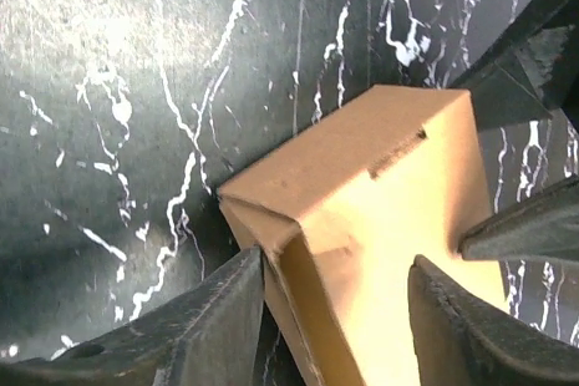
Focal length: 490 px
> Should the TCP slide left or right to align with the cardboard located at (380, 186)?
right
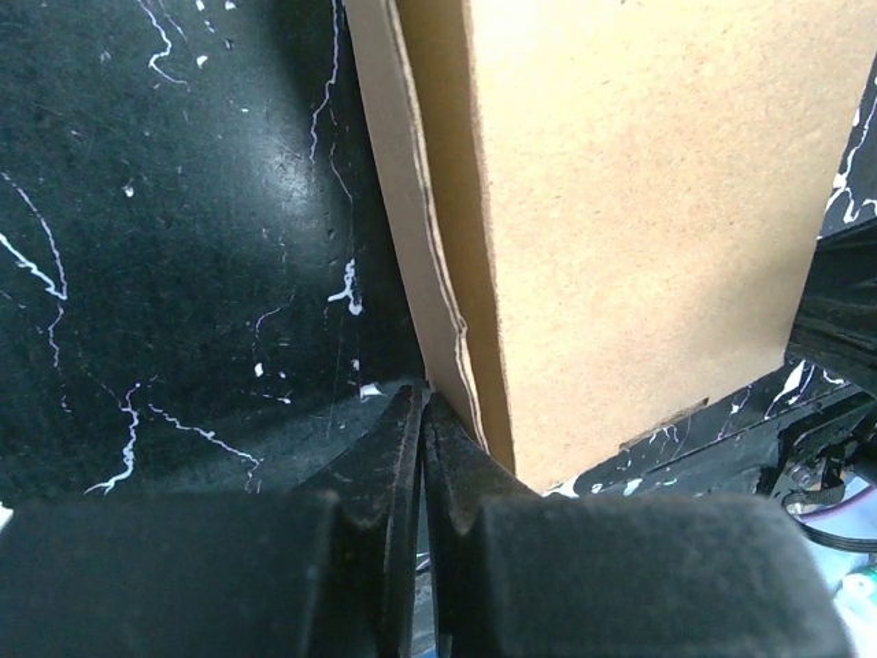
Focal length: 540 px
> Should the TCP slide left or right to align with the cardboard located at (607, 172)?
right
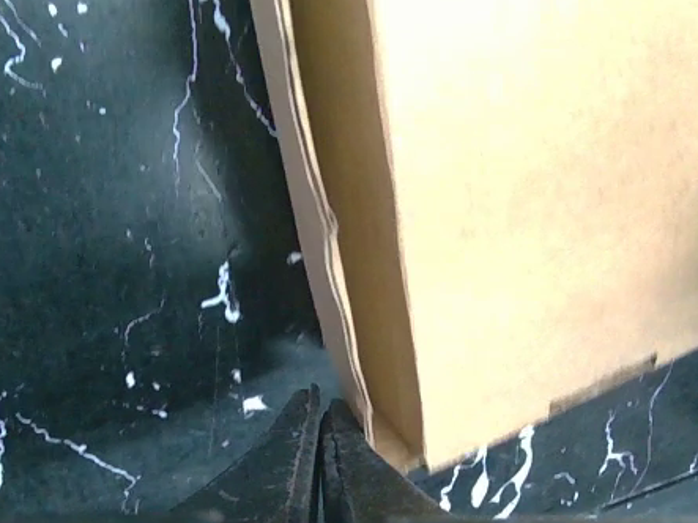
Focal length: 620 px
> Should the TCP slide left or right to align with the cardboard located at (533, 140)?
right
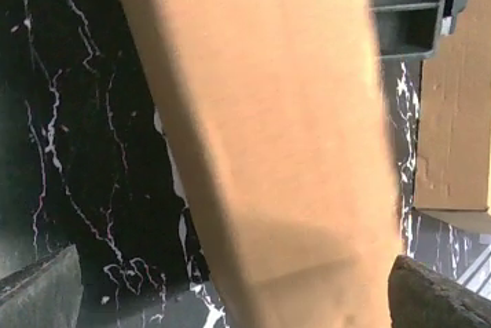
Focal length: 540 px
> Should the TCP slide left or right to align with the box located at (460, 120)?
right
